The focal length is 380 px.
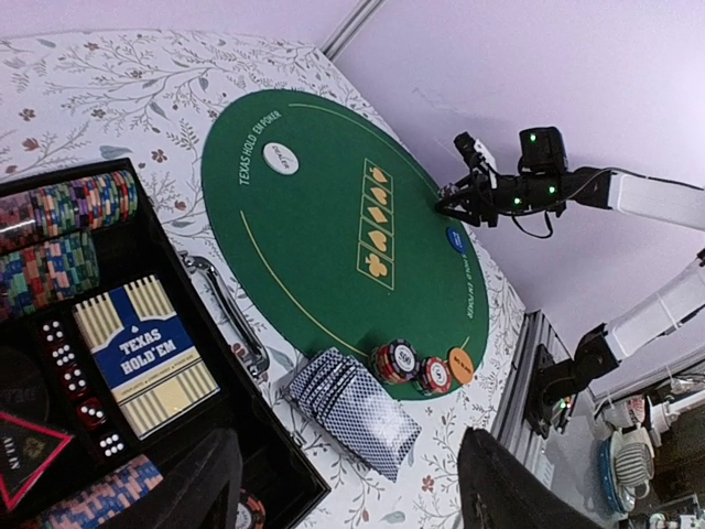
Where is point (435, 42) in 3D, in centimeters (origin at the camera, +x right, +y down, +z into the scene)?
(17.0, -42.9, 64.6)

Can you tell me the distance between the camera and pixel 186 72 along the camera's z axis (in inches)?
15.98

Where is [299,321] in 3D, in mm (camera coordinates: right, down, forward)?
(-45, 55, 330)

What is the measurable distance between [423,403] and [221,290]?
23.8 centimetres

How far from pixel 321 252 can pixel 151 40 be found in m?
0.367

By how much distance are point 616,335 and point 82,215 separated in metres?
0.645

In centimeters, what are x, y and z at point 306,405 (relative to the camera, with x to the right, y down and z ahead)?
(-3.2, 11.1, 27.1)

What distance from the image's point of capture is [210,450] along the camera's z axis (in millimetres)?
77

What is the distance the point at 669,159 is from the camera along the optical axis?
0.490m

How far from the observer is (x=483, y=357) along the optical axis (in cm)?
49.6

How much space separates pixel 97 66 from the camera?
0.315m

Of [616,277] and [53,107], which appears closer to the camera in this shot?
[53,107]

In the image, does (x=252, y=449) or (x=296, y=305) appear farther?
(x=296, y=305)

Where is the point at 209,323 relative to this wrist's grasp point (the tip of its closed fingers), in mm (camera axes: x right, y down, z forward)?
(-92, -10, 141)

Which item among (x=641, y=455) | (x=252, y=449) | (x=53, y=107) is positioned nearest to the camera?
(x=252, y=449)

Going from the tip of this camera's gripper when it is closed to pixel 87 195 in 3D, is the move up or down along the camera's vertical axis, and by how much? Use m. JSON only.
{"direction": "up", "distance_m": 0.095}

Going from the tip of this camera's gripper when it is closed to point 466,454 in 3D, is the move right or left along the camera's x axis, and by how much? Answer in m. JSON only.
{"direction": "right", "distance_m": 0.032}

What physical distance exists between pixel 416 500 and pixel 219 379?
0.221 meters

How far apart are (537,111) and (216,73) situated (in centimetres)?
54.9

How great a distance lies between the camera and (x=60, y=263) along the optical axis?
17.8 cm

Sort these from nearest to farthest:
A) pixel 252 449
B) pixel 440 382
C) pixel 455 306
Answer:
pixel 252 449 < pixel 440 382 < pixel 455 306

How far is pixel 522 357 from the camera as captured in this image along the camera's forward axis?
0.578 meters

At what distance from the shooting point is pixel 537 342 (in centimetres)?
62.3

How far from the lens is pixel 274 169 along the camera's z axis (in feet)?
1.355

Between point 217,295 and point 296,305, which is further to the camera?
point 296,305

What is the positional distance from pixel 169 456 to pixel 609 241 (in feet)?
2.467

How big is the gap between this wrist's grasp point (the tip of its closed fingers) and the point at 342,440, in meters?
0.188
